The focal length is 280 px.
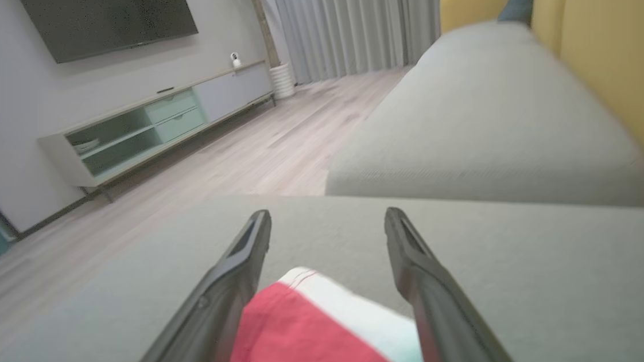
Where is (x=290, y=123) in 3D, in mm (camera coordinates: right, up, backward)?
(-266, 486, -2438)

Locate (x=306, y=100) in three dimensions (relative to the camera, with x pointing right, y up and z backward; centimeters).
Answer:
(-16.5, 87.7, -312.2)

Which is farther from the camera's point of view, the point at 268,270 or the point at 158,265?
the point at 158,265

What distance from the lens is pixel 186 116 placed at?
7.551 ft

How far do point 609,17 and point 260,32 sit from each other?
11.395 ft

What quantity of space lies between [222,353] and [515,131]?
23.38 inches

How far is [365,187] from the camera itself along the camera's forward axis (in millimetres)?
574

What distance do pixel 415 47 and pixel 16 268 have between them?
3878 mm

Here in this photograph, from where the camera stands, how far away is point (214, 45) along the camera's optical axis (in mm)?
2945

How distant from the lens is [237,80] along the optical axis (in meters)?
2.749

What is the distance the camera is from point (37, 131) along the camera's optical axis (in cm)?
173.4

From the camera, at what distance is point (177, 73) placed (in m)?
2.587

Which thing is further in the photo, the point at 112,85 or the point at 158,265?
the point at 112,85

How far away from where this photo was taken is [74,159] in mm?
1705

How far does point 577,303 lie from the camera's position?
0.638 ft

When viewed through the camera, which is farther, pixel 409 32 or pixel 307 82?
pixel 307 82

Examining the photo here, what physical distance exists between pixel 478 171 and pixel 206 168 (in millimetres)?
1817

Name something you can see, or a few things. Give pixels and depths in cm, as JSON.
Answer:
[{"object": "garment", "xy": [300, 339], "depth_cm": 16.7}]
